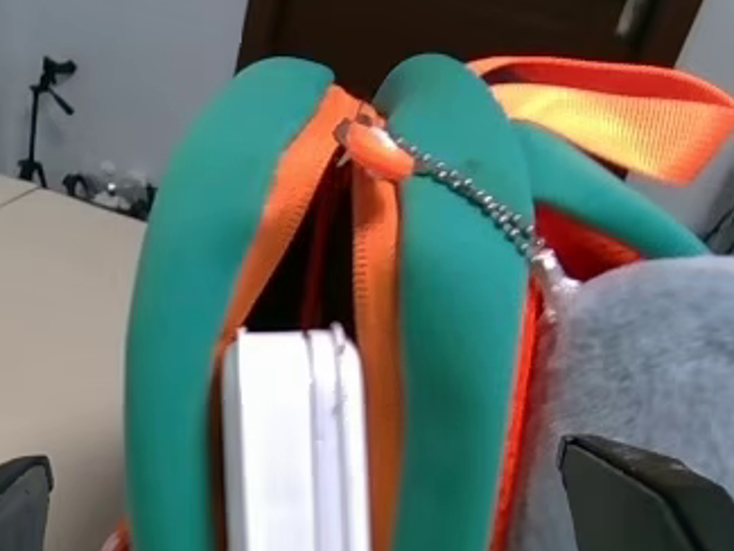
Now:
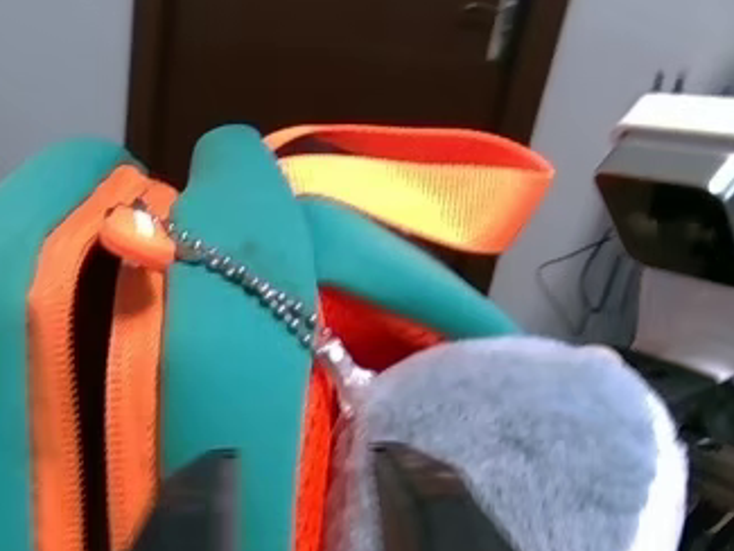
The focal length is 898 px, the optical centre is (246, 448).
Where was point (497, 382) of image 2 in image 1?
[701, 293]
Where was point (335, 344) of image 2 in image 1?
[548, 254]
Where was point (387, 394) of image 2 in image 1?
[590, 302]
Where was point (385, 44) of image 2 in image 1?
[510, 7]
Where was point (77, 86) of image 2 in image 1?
[193, 23]
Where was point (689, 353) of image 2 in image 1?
out of view
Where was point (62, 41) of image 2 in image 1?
out of view
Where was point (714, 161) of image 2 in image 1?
out of view
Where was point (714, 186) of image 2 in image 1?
out of view
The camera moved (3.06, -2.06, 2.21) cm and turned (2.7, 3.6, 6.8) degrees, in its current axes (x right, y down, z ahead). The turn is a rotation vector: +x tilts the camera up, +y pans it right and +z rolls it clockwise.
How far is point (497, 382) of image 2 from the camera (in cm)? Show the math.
In image 1: (701, 293)
Lens distortion: small
Corrected for the turn = (701, 293) rotated by (-2.7, -3.6, -6.8) degrees = (611, 292)
Disparity in x = 611 - 497 = 114 px
Pixels from centre = 611 - 246 = 365 px
Depth = (focal length * move right - pixels from centre * move ahead) / disparity = (898 * 3.06 - 365 * 2.21) / 114 = (2747.88 - 806.65) / 114 = 1941.23 / 114 = 17.0 cm
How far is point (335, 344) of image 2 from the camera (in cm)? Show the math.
In image 1: (548, 254)
Lens distortion: small
Corrected for the turn = (548, 254) rotated by (-2.7, -3.6, -6.8) degrees = (462, 271)
Disparity in x = 462 - 335 = 127 px
Pixels from centre = 462 - 246 = 216 px
Depth = (focal length * move right - pixels from centre * move ahead) / disparity = (898 * 3.06 - 216 * 2.21) / 127 = (2747.88 - 477.36) / 127 = 2270.52 / 127 = 17.9 cm
